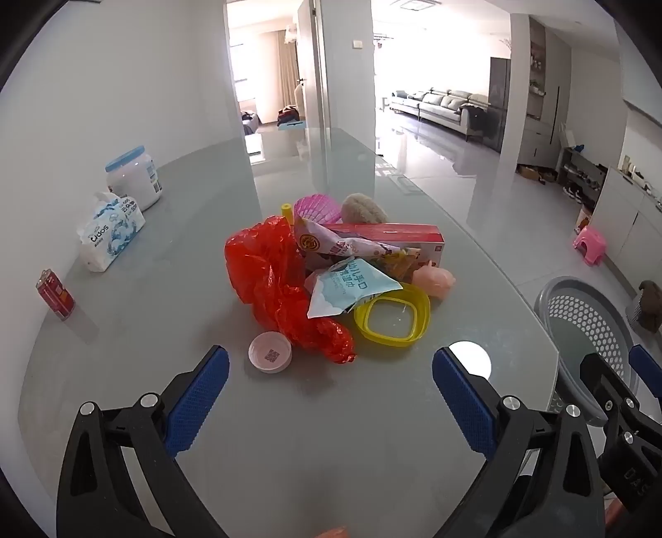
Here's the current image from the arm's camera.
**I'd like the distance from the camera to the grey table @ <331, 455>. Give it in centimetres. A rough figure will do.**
16

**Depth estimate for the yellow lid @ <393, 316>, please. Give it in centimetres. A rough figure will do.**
25

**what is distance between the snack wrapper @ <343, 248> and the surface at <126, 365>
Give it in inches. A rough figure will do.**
11

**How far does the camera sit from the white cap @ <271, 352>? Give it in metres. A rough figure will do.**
0.23

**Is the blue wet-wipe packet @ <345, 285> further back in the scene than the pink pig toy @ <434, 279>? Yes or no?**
no

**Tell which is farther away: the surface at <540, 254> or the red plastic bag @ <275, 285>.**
surface at <540, 254>

